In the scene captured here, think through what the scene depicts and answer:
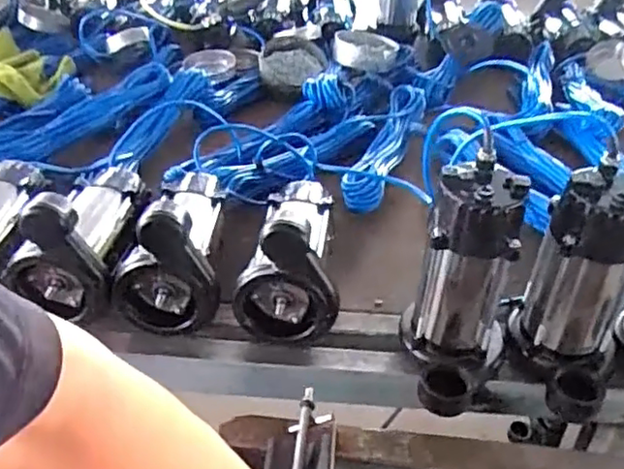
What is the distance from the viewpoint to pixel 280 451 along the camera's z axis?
25.92 inches

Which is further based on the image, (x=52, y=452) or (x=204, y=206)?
(x=204, y=206)

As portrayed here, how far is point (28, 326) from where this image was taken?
1.052 ft

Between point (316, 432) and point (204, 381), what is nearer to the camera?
point (316, 432)

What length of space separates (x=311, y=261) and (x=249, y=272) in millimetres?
82

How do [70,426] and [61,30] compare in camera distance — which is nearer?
[70,426]

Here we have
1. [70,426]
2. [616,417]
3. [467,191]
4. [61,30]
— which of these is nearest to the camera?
[70,426]

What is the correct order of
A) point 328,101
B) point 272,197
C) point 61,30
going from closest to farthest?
point 272,197 < point 328,101 < point 61,30

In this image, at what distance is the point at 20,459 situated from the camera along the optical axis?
0.339 meters

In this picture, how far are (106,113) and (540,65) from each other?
0.885 metres

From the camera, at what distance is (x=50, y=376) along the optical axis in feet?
1.060

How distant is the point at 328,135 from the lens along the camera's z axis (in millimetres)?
1141

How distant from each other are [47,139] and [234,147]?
33.3cm

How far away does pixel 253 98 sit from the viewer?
4.265 feet

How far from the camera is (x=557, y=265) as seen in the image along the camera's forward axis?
2.204 feet

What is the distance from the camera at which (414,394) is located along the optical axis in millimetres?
748

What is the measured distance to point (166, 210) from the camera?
0.705 meters

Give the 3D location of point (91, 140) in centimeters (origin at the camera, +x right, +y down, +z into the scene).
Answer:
(-38.4, -16.3, 110.8)

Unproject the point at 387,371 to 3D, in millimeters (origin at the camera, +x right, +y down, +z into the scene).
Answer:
(88, 160, 744)

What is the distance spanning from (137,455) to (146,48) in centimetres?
121.5

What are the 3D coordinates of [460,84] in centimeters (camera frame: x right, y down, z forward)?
(31.7, -31.9, 135.4)

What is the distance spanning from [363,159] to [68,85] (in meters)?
0.604

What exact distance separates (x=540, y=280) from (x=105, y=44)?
1.091 m
